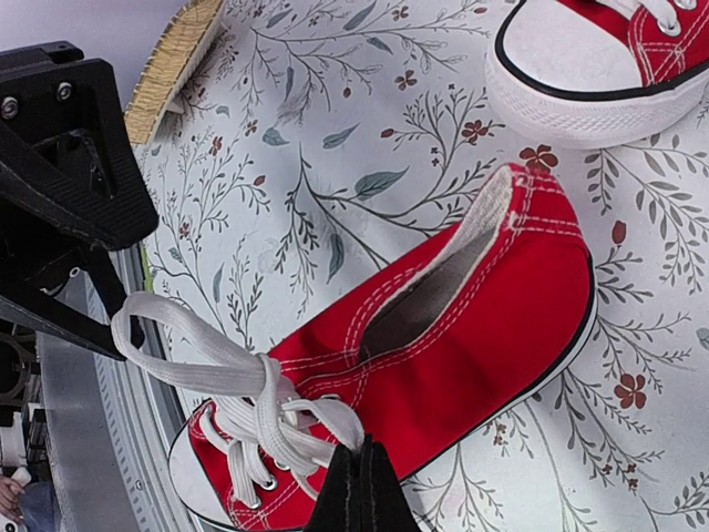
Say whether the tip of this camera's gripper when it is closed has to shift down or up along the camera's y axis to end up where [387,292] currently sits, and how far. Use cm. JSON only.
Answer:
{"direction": "up", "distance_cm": 4.4}

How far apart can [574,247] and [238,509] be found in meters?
0.186

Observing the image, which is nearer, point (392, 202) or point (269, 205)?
point (392, 202)

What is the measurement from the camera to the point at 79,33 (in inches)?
16.55

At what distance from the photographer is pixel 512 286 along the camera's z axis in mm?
101

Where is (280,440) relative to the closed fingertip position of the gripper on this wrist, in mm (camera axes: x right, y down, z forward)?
(-26, 6, 20)

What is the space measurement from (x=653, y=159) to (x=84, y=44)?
2.400 feet

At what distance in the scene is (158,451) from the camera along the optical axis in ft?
0.877

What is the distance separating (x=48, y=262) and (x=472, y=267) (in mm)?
167

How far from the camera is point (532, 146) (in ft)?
0.500

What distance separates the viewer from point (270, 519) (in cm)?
15.2

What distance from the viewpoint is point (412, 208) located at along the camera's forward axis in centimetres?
18.1

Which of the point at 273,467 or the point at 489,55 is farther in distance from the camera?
the point at 273,467

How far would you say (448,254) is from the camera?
0.101m

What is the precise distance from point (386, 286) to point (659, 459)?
127 mm

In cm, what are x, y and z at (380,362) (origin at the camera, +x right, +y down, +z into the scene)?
(0.9, 3.6, 13.2)

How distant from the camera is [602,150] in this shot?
0.134 metres

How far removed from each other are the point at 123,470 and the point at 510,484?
0.372m

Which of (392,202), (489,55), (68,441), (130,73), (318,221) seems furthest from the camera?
(130,73)

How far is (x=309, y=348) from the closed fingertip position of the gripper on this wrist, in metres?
0.044

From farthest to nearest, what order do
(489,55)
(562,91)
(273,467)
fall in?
(273,467) → (489,55) → (562,91)

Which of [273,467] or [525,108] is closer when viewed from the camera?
[525,108]

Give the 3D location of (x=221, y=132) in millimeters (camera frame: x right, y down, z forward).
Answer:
(-116, -112, 297)

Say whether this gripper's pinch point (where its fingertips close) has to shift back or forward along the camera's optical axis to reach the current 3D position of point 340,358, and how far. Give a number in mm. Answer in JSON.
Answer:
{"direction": "forward", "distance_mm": 32}

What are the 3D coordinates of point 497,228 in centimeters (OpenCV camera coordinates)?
(3.4, -0.8, 8.7)

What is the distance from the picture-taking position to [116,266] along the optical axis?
379 mm

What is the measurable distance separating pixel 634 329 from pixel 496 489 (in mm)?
85
